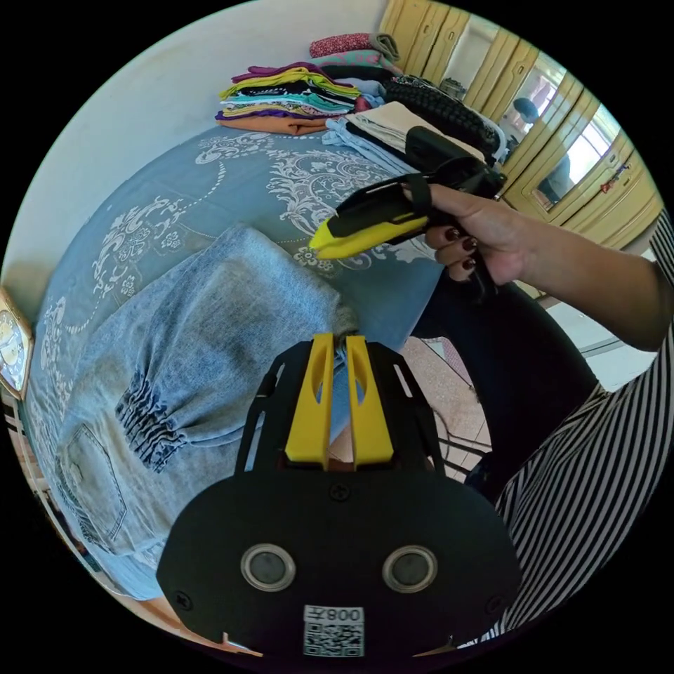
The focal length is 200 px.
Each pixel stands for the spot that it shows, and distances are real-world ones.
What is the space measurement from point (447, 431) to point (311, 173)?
1.37 metres

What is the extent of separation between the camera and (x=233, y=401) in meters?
0.23

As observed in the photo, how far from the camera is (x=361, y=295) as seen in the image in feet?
1.06

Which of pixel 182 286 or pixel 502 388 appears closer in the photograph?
pixel 182 286

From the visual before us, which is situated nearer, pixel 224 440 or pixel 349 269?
pixel 224 440

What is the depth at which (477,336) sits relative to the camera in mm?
365

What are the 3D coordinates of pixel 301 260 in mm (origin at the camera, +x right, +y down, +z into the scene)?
(-69, -148, 328)

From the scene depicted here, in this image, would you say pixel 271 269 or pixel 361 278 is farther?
pixel 361 278

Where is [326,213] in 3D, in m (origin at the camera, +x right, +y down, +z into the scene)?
(-0.029, -0.280, 0.366)

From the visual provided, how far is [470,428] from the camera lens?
3.446 ft

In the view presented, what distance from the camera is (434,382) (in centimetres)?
106.6

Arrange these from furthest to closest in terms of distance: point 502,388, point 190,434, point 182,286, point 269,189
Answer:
point 269,189 → point 502,388 → point 182,286 → point 190,434

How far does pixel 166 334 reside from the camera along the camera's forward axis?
0.762 feet

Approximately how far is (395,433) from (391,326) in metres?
0.27

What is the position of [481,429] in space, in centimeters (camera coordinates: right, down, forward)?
(96.1, 57.9, 106.0)

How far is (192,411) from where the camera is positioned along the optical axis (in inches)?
8.38

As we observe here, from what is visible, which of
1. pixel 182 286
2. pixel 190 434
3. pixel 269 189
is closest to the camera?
pixel 190 434

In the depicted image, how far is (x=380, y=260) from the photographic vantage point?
0.34 metres

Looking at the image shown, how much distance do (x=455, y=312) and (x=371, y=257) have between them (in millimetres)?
230

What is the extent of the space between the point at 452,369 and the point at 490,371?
2.844 ft

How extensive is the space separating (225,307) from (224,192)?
0.37 metres

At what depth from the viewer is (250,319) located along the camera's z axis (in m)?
0.26
